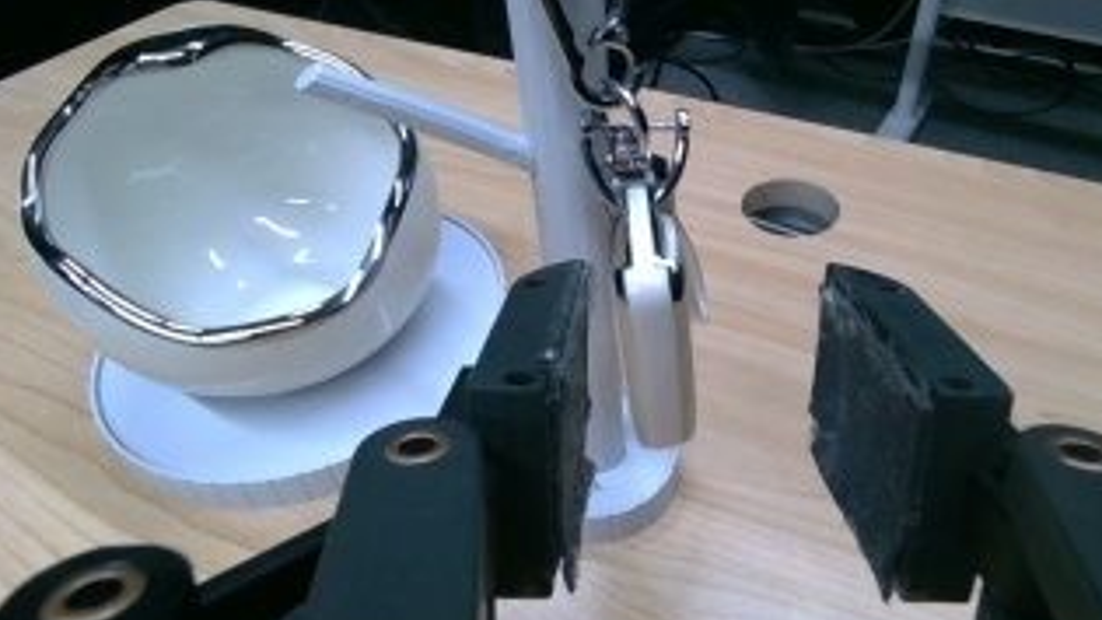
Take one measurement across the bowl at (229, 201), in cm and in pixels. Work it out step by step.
Actual size ≈ 13.2 cm
Edges: (91, 72), (371, 352)
Size in pixels = √((371 - 91)² + (352 - 72)²) = 396 px
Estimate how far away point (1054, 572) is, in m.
0.061
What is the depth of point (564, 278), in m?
0.103
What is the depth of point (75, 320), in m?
0.243
